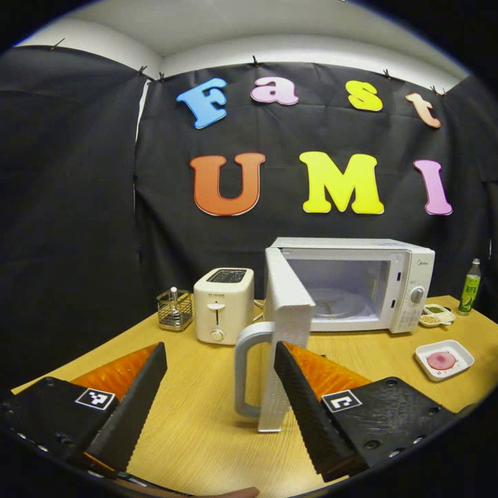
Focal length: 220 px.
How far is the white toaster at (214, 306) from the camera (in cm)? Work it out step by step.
Actual size ≈ 12.4 cm
Endpoints: (194, 306), (252, 306)
Size in pixels = 252 - 194 = 58 px
Distance from the camera = focal length × actual size / size in pixels = 220 × 12.4 / 58 = 47.0 cm
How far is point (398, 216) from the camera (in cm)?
68.6
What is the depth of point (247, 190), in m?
0.83
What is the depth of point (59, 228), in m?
0.60
